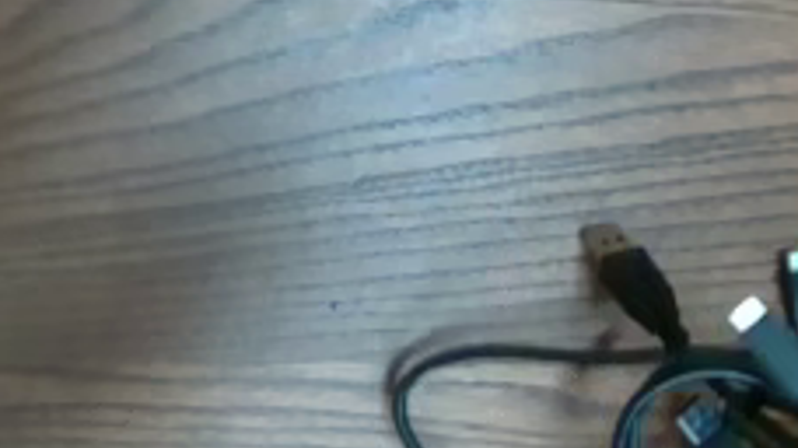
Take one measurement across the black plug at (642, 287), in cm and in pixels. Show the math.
Real size ≈ 5.0 cm
Endpoints: (585, 230), (689, 334)
Size in the image = √((689 − 585)² + (334 − 230)²) = 147 px
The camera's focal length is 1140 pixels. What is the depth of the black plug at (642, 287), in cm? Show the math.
Depth = focal length × real size / size in the image = 1140 × 5.0 / 147 = 38.8 cm
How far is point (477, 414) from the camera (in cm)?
37.9
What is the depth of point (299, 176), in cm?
36.0
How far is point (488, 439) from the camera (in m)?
0.38
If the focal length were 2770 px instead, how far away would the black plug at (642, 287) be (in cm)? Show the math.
Depth = focal length × real size / size in the image = 2770 × 5.0 / 147 = 94.2 cm
